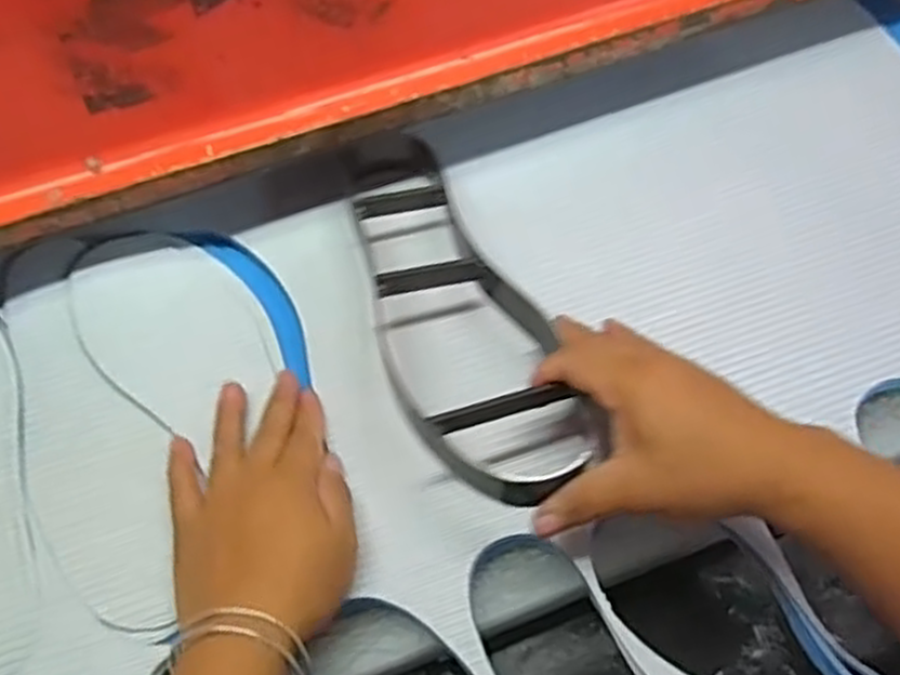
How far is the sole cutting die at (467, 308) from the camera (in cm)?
49.5
